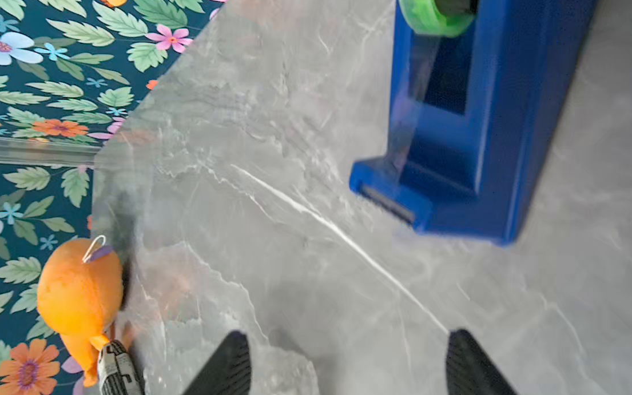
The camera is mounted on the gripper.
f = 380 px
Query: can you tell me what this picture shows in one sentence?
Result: a gripper's view of a grey marble-patterned surface with a blue tape dispenser holding green tape, an orange plush toy at the left, and a dark floral fabric or wall covering beside it.
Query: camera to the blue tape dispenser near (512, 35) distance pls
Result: around 12 cm
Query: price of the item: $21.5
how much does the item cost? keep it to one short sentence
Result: the item costs $21.5.
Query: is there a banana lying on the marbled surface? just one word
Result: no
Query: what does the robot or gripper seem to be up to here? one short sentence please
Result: it seems to be reaching over a table toward a tape dispenser, though the exact task isn't clear.
